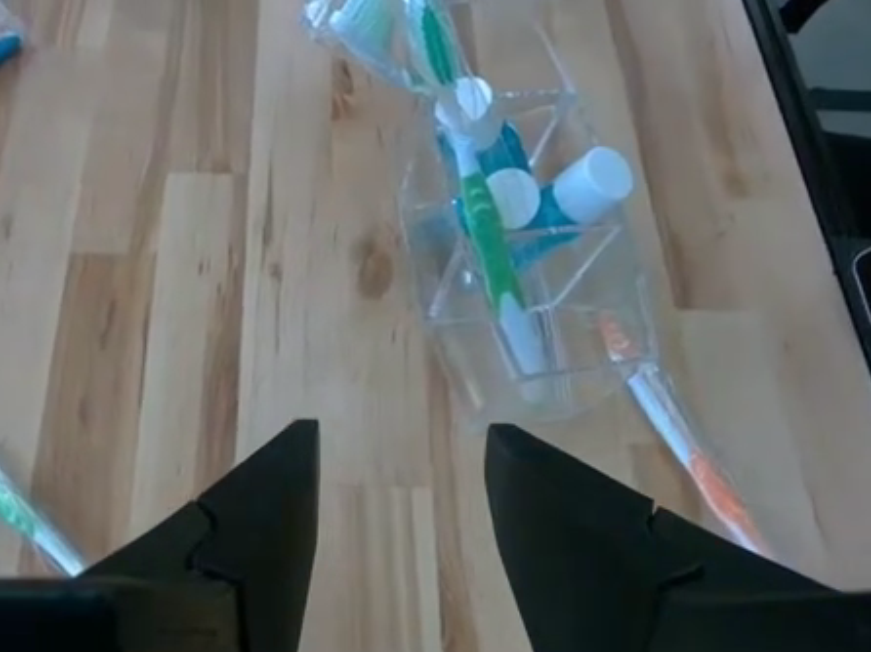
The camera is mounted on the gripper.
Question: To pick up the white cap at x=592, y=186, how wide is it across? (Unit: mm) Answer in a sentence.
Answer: The estimated width of the white cap at x=592, y=186 is 22 millimeters.

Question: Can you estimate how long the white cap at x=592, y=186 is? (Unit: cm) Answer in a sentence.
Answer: In the real world, the longest dimension of the white cap at x=592, y=186 is about 3.1 centimeters.

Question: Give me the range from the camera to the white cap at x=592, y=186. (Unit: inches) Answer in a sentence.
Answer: The white cap at x=592, y=186 appears at a camera distance of 9.1 inches.

